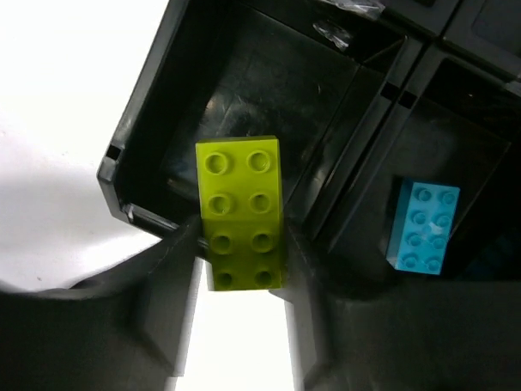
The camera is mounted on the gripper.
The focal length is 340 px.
Q: The black divided tray at column 239, row 64 is how far from the camera? Answer in inches. Roughly is fine.
A: The black divided tray at column 239, row 64 appears at a camera distance of 9 in.
Q: The lime-green brick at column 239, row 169 is how far from the camera? Answer in inches. Roughly is fine.
A: The lime-green brick appears at a camera distance of 5 in.
Q: Does the direction the gripper faces take it within 1.4 in of the lime-green brick? Return a boolean.
A: true
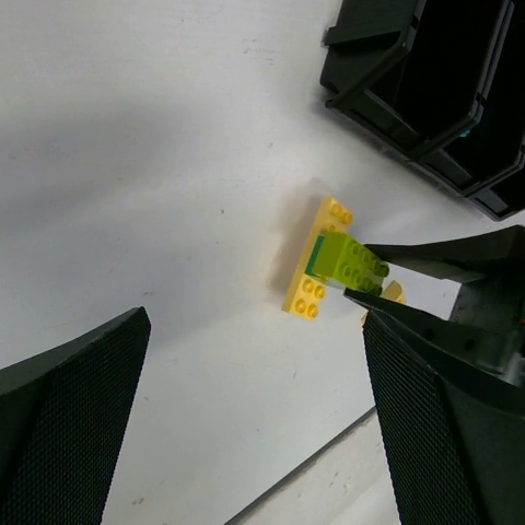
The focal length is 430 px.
Q: The lime-green brick is how far from the camera? Answer in inches. Roughly is fine.
A: The lime-green brick appears at a camera distance of 11 in.
Q: The black divided tray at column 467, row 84 is how far from the camera? Answer in inches. Roughly is fine.
A: The black divided tray appears at a camera distance of 14 in.
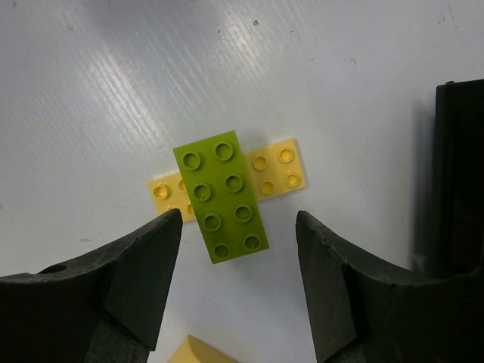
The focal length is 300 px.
Q: The yellow brick at column 274, row 164 is how far from the camera? Answer in inches. Roughly is fine.
A: The yellow brick at column 274, row 164 appears at a camera distance of 7 in.
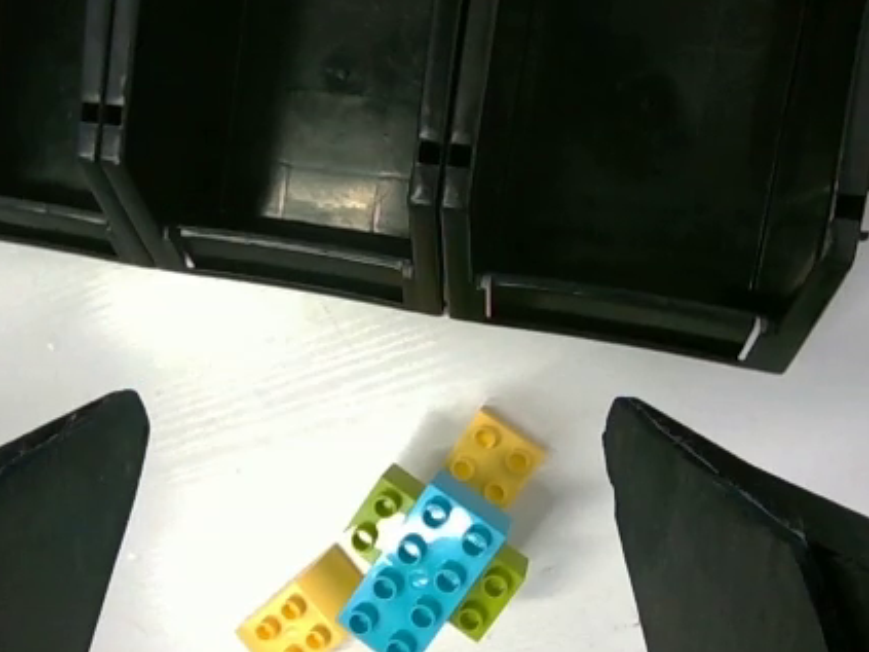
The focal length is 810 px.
Q: The cyan lego at column 422, row 576 is how far from the camera? Answer in inches. Roughly is fine.
A: The cyan lego at column 422, row 576 appears at a camera distance of 11 in.
